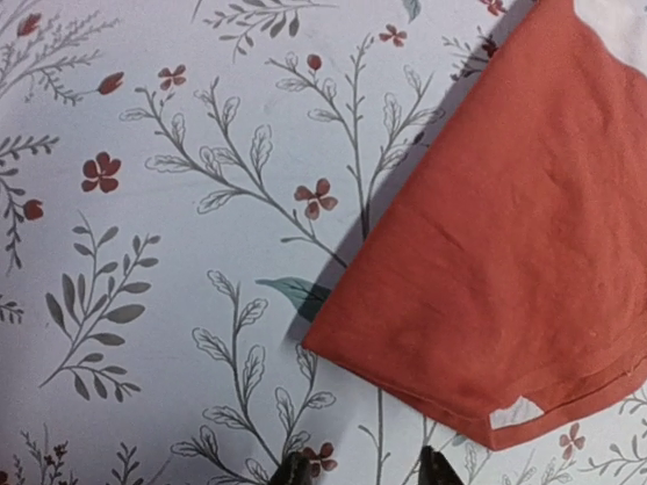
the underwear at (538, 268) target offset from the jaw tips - 7 cm right; 3 cm up; 7 cm forward.
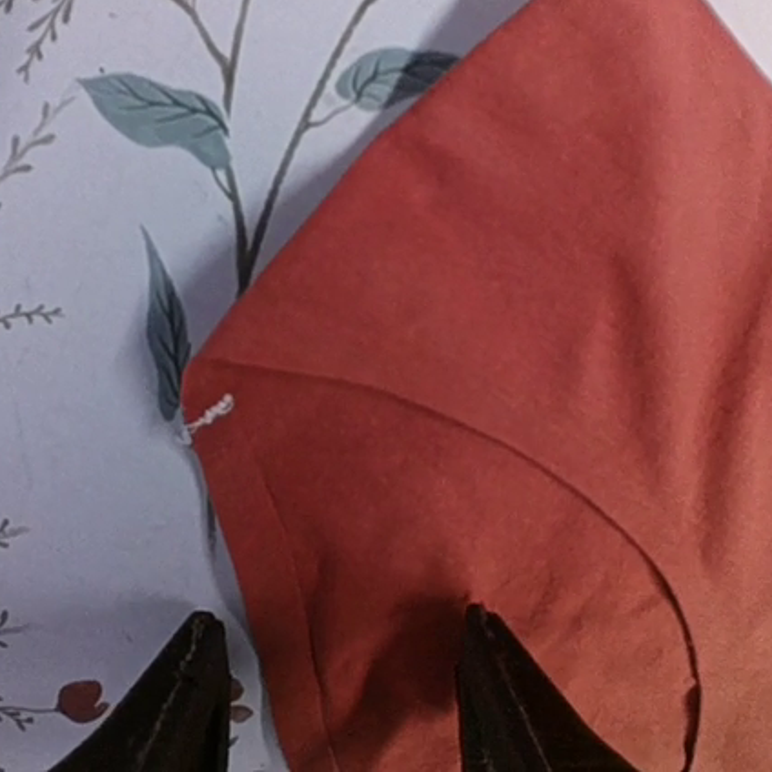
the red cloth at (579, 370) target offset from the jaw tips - 4 cm right; 4 cm up; 2 cm forward.
